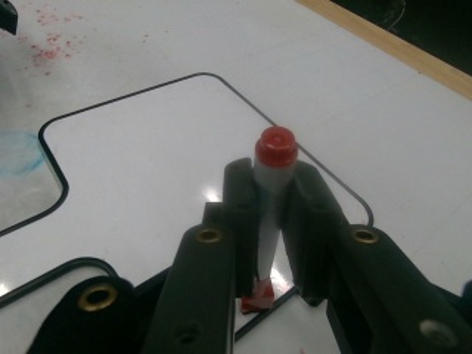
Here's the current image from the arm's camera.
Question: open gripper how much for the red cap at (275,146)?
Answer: 1 centimetre.

